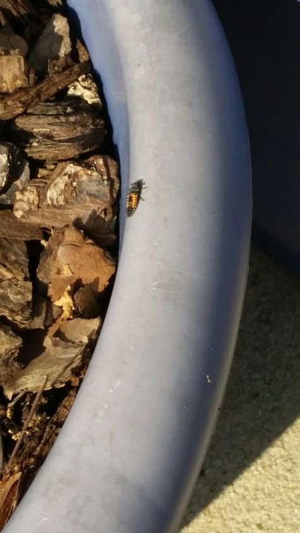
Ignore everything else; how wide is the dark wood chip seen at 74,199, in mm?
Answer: 22 mm
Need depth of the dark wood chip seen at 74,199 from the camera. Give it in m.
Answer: 0.262 m
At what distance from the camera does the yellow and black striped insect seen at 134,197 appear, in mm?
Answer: 233 mm
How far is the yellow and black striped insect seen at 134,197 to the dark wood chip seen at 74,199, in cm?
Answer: 3.4 cm
